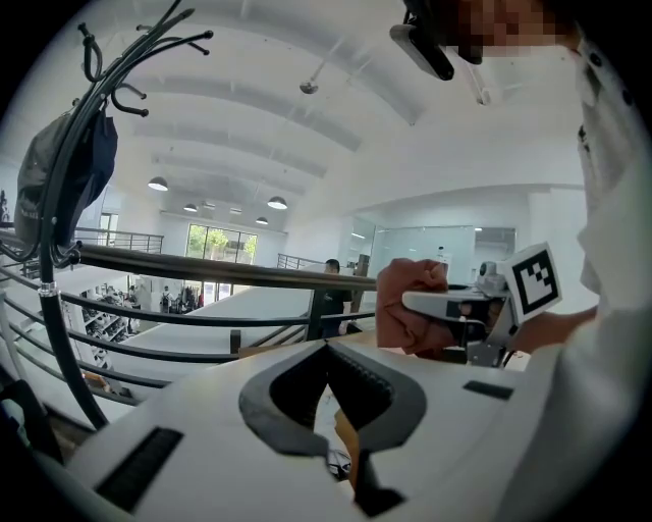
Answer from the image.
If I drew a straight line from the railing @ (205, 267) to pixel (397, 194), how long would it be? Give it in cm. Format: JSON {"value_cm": 270.6}
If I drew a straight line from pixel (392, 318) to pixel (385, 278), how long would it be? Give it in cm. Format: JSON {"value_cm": 5.8}
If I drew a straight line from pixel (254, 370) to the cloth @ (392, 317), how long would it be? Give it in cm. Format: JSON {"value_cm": 18.3}
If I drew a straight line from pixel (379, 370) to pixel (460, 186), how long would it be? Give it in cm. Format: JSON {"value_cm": 239.7}
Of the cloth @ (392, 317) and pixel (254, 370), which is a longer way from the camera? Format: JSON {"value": "cloth @ (392, 317)"}
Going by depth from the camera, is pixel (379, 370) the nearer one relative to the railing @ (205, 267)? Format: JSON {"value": true}
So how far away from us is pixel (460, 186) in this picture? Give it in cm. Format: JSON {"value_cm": 144.8}
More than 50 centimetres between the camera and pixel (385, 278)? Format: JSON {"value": false}
